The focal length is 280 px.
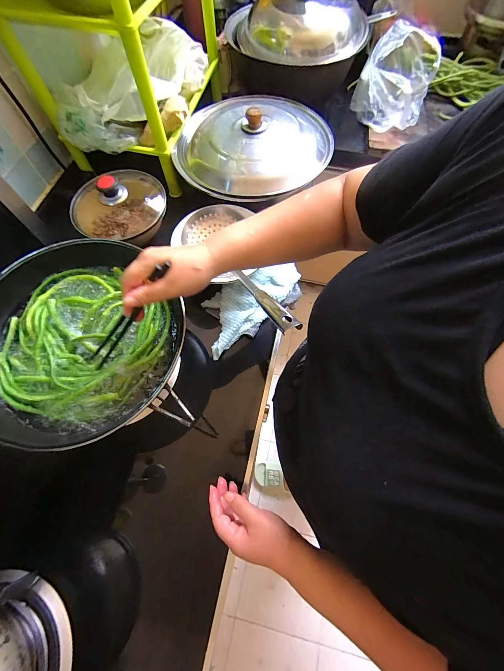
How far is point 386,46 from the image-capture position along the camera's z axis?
703 millimetres

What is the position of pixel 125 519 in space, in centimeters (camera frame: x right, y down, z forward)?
(-43.5, 63.3, 96.1)

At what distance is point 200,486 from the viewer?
115.2cm

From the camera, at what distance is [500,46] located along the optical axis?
2.605 ft

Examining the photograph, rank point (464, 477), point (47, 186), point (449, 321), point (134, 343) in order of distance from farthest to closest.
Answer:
point (47, 186), point (134, 343), point (449, 321), point (464, 477)

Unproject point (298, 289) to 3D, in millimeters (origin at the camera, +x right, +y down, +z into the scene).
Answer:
(98, -98, 591)

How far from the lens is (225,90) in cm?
85.1

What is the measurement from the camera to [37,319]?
44.7 centimetres

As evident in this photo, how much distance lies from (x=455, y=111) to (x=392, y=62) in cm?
22.3

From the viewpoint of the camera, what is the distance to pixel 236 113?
2.072 feet

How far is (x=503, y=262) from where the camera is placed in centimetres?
16.8

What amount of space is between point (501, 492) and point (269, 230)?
0.991 feet

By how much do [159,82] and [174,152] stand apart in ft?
0.66

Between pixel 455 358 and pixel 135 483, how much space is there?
1146 millimetres

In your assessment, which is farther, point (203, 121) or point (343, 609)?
point (203, 121)

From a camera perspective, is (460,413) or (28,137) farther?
(28,137)

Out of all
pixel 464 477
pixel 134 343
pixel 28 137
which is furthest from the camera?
pixel 28 137

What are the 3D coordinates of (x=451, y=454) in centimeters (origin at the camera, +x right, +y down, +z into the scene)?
(12.1, 7.2, 17.0)

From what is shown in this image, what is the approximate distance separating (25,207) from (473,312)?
2.287 ft

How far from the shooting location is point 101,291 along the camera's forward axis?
460 millimetres

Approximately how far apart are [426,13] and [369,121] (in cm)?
58.3

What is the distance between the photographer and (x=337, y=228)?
1.196ft
